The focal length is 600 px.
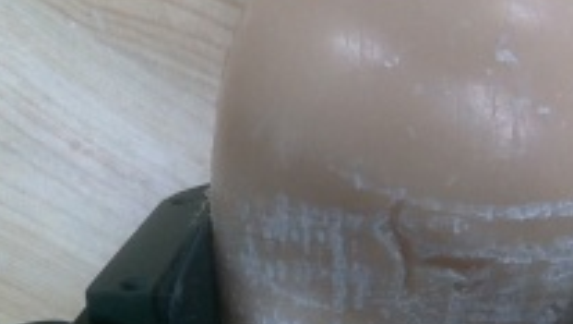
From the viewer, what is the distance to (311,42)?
6.7 centimetres

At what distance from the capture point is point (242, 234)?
7.7cm

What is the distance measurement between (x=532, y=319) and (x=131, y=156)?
0.403 feet

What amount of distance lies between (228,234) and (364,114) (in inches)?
0.99

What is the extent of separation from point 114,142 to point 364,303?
113mm

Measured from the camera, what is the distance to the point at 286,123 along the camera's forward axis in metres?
0.069

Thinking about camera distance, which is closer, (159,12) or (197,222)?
(197,222)

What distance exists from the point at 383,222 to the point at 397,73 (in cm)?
1.7

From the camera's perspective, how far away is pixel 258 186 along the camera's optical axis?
0.238ft

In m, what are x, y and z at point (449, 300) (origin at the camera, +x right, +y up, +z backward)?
(0.020, -0.017, -0.070)

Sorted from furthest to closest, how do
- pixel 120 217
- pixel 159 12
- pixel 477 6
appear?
pixel 120 217 → pixel 159 12 → pixel 477 6

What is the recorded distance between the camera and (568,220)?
6.9cm

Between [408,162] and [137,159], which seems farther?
[137,159]

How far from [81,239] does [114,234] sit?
0.033 feet

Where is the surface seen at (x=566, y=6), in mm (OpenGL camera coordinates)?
(32, 18, -67)

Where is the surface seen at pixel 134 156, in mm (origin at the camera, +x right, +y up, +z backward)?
(-40, 1, -169)

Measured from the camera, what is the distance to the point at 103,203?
6.91 inches

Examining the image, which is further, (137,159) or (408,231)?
(137,159)

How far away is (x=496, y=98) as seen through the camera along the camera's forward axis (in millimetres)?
65

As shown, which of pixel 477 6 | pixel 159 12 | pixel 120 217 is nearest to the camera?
pixel 477 6

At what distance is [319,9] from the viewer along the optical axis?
6.8cm

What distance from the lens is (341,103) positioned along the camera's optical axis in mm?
67

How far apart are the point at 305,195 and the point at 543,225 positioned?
0.028 metres
